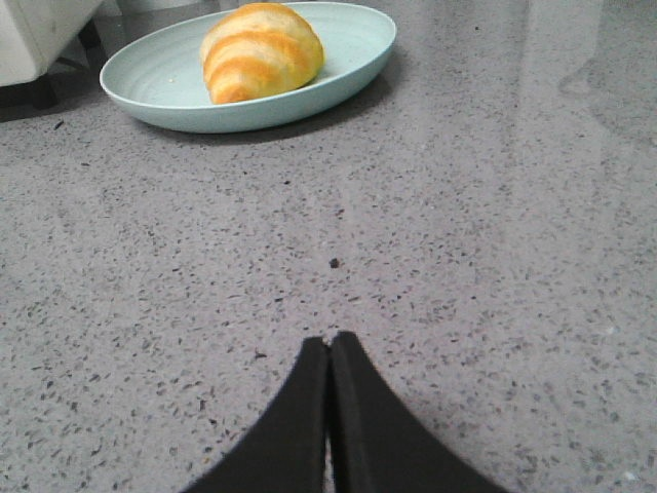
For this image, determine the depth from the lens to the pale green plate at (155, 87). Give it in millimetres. 374 millimetres
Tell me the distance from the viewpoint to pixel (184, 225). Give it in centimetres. 23.7 centimetres
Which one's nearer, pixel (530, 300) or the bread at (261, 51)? Pixel (530, 300)
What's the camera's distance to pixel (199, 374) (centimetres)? 16.7 centimetres
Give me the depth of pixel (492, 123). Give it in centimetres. 27.8 centimetres
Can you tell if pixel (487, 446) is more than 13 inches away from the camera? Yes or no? No
